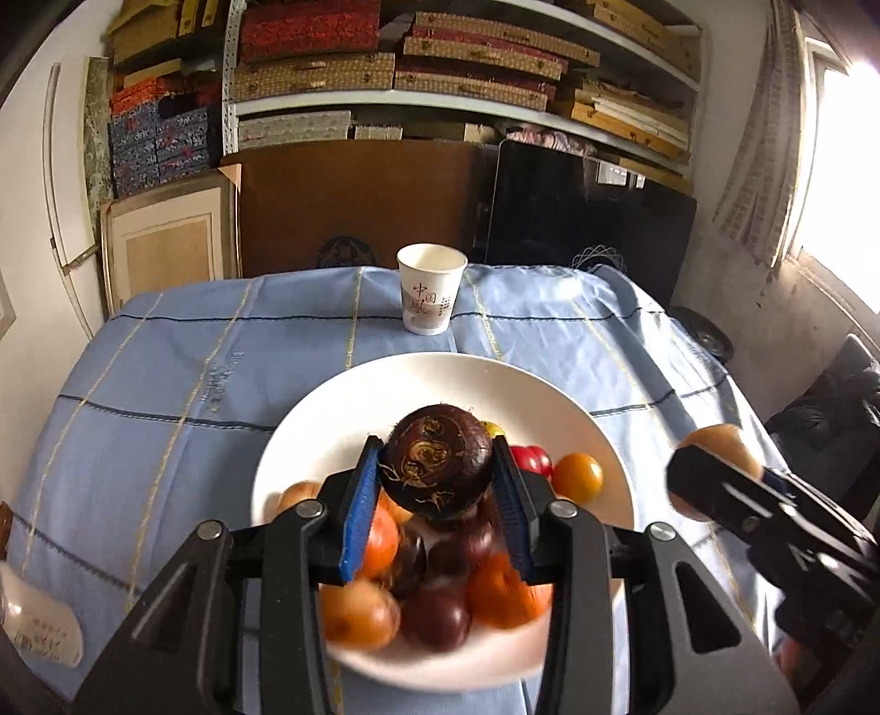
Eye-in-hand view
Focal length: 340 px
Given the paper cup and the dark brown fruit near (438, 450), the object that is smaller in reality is the dark brown fruit.
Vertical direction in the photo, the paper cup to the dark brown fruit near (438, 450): down.
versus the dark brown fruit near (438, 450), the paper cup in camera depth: farther
